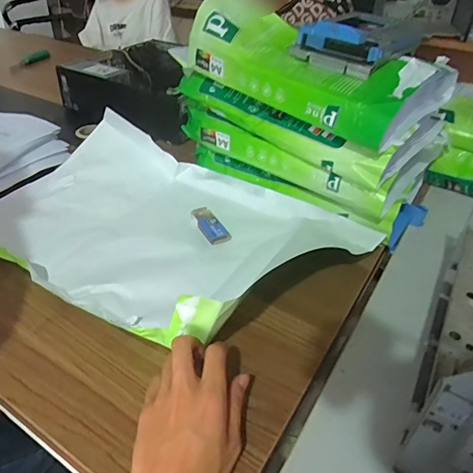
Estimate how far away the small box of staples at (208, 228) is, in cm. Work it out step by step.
Edges: (196, 208), (223, 242)
Physical size ≈ 6.5 cm
Size in pixels = √((223 - 196)² + (242 - 208)²) = 43 px
Focal length ≈ 420 px
Depth = focal length × physical size / size in pixels = 420 × 6.5 / 43 = 63.5 cm
